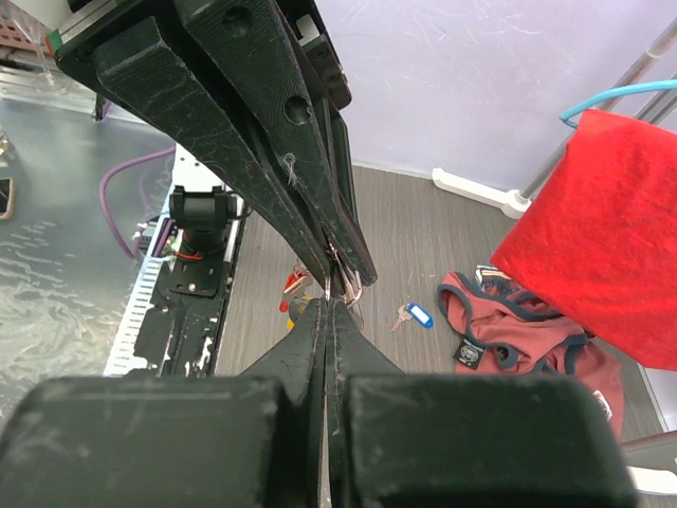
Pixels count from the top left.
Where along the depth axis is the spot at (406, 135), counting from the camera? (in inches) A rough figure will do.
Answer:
about 34 in
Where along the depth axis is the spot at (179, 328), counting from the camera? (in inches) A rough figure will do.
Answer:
about 23 in
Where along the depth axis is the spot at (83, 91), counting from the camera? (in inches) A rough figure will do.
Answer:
about 32 in
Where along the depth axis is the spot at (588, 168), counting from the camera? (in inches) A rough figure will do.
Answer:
about 17 in
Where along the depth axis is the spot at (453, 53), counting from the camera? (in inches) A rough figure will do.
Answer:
about 28 in
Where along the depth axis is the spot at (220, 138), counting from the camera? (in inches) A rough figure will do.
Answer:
about 5 in
